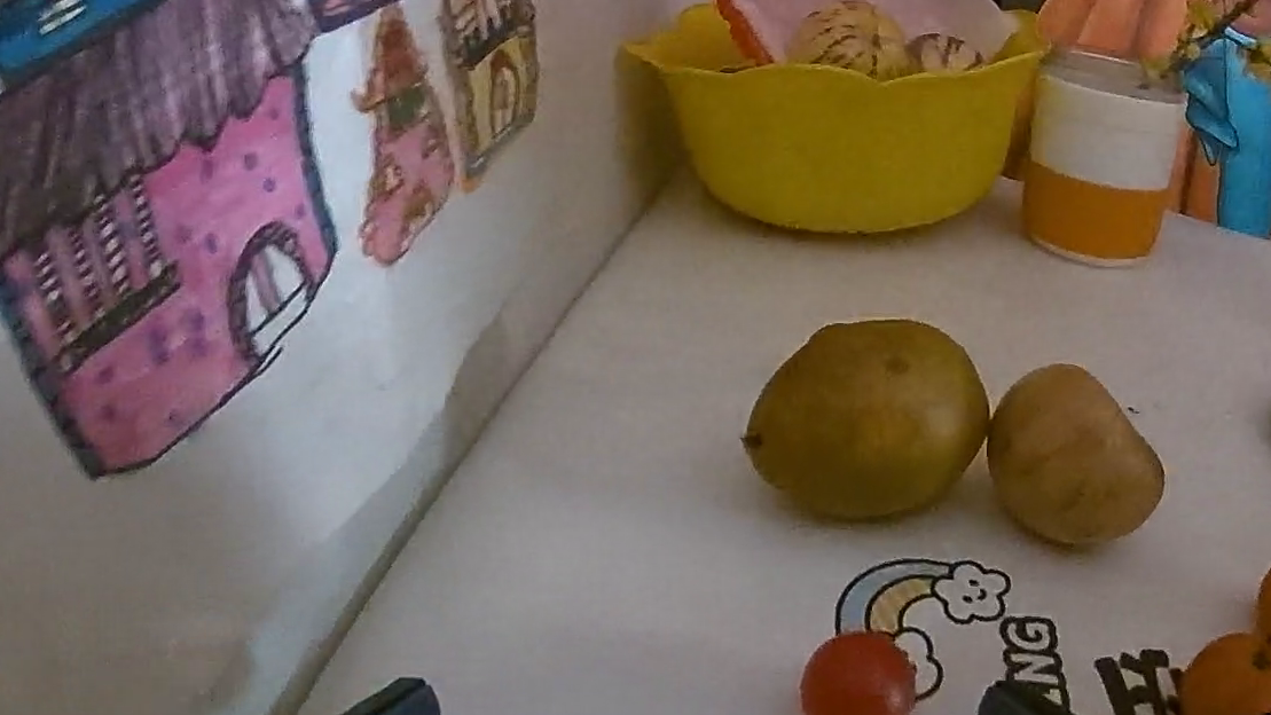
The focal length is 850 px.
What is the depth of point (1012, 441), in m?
0.21
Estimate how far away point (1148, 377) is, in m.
0.31
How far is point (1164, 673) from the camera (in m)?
0.19
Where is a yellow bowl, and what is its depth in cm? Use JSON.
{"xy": [840, 143], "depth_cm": 35.2}
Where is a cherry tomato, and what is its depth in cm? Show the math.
Pixel: (856, 690)
Edges: (800, 690), (915, 690)
Span in pixels = 915 - 800 = 115 px
Physical span ≈ 2.4 cm
Distance from the camera = focal length · physical span / span in pixels = 850 · 2.4 / 115 = 17.7 cm
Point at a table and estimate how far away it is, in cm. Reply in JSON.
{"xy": [654, 488], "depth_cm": 25.0}
